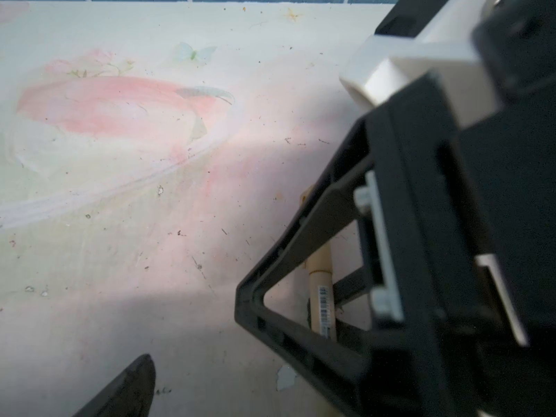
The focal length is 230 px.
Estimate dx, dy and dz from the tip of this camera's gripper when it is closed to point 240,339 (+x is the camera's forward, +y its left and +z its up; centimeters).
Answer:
(3.1, 1.3, -0.8)

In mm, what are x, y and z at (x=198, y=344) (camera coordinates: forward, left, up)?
(116, 42, -67)

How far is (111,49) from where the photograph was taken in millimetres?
246

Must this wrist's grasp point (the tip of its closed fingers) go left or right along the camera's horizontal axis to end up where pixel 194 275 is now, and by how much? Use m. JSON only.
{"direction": "left", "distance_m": 0.044}

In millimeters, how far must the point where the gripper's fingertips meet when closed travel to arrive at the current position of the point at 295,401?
38

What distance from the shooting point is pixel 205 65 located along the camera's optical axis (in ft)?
0.811

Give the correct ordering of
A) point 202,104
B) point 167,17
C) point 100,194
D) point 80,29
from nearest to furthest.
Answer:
point 100,194
point 202,104
point 80,29
point 167,17

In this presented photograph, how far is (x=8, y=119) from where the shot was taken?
183 mm

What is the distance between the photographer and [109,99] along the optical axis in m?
0.207

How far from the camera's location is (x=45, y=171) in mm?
162

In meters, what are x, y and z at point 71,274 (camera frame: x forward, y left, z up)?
(0.128, 0.122, -0.036)

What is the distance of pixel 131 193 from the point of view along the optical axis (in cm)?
16.0

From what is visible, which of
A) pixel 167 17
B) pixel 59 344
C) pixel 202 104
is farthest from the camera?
pixel 167 17

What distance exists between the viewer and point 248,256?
14.6 centimetres

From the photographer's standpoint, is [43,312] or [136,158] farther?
[136,158]

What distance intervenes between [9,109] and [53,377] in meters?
0.212

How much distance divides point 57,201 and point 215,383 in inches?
6.03

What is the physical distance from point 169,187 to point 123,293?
0.072 m

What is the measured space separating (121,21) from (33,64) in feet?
0.347

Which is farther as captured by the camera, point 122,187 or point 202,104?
point 202,104

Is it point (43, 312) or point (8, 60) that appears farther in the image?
point (8, 60)

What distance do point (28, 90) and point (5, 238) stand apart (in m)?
0.145

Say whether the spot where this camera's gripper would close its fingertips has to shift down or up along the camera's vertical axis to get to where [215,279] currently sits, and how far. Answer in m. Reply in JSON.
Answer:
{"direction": "up", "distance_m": 0.018}

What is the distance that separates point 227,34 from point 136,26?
104 mm

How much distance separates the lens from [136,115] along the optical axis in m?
0.200

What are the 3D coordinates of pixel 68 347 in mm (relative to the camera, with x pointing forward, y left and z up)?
(109, 109, -67)

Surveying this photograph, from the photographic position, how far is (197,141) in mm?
192
